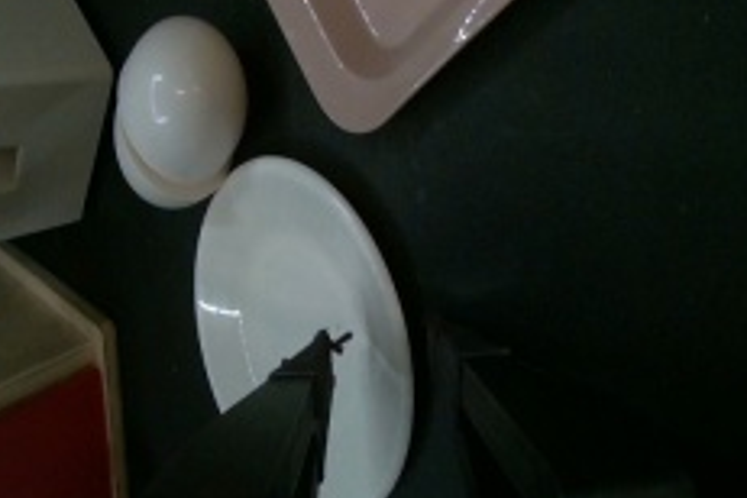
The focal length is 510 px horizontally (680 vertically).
The span of the white egg from edge to edge is 39 mm.
Relative to the camera, the small white round plate sits at a depth of 172 mm.
Between the white egg and the red drawer, the greater distance from the camera belongs to the red drawer.
